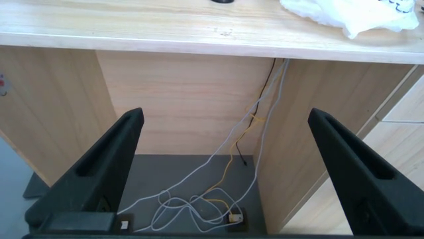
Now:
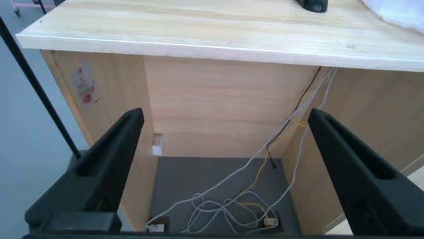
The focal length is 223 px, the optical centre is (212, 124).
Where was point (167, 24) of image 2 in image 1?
[38, 14]
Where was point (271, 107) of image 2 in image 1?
[232, 103]
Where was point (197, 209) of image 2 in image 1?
[163, 206]
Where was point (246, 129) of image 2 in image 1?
[212, 125]
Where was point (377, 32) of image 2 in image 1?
[265, 20]
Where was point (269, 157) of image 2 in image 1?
[239, 153]
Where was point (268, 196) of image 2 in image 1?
[236, 193]
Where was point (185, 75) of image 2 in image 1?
[140, 71]
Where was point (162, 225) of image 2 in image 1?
[126, 222]
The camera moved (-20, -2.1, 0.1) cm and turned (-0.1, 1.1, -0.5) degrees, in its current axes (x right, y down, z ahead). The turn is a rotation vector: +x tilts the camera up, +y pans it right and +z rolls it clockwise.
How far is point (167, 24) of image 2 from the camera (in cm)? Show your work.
Same point in image 1: (38, 14)
Lens distortion: small
Corrected for the turn = (38, 14) rotated by (0.1, -1.1, 0.5) degrees = (32, 10)
Disparity in x = 32 - 167 = -135 px
Pixels from centre = 32 - 212 = -180 px
Depth = (focal length * move right - pixels from centre * move ahead) / disparity = (223 * (-20) - (-180) * 0.1) / (-135) = (-4460 - (-18)) / (-135) = -4442 / (-135) = 32.9 cm
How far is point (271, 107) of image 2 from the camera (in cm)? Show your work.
Same point in image 1: (232, 103)
Lens distortion: small
Corrected for the turn = (232, 103) rotated by (0.1, -1.1, 0.5) degrees = (228, 103)
Disparity in x = 228 - 271 = -43 px
Pixels from centre = 228 - 212 = 16 px
Depth = (focal length * move right - pixels from centre * move ahead) / disparity = (223 * (-20) - 16 * 0.1) / (-43) = (-4460 - 1.6) / (-43) = -4461.6 / (-43) = 103.8 cm
